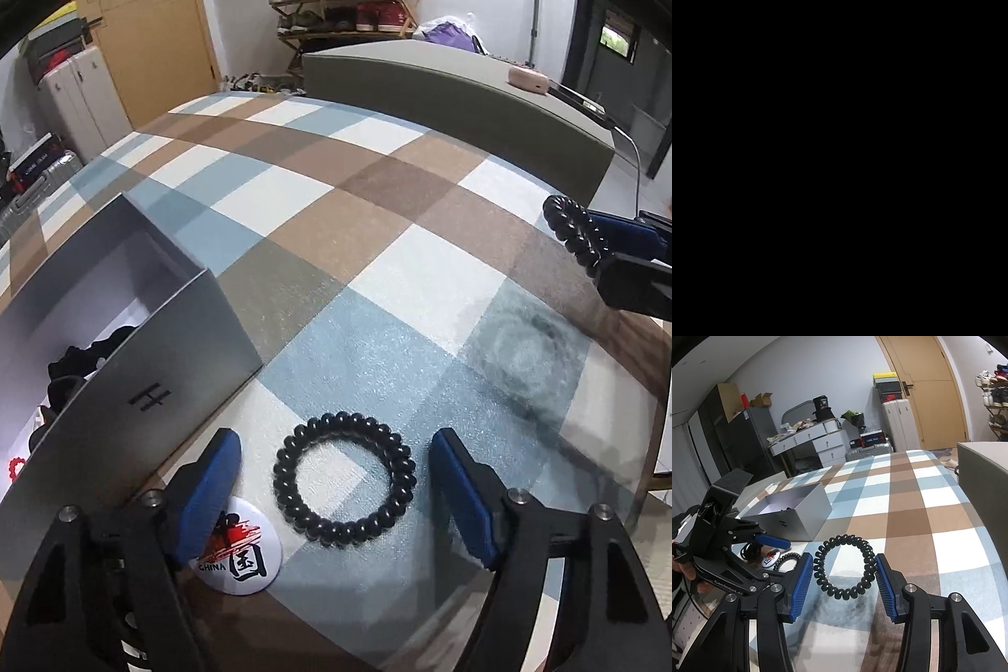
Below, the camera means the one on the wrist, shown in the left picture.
From this vantage point, how far off is the surface at (142, 166)? (Unit: cm)
Answer:
26.4 centimetres
In terms of depth, which comes first from the camera: the open grey box at pixel (168, 362) or the grey block at pixel (438, 89)?
Answer:
The open grey box
Estimate depth: the round white badge at pixel (241, 559). (Unit: cm)
Answer:
9.3 centimetres
What's the 3D distance the open grey box at pixel (168, 362) to the surface at (454, 441)? (Unit: cm)
Answer:
9.8 centimetres
Between the surface at (76, 266) and the surface at (454, 441), which is nearer the lens?
Answer:
The surface at (454, 441)
depth from camera for the surface at (284, 247)
(Unit: cm)
Answer:
17.5 centimetres
The surface at (276, 358) or the surface at (366, 156): which one is farther away from the camera?
Answer:
The surface at (366, 156)
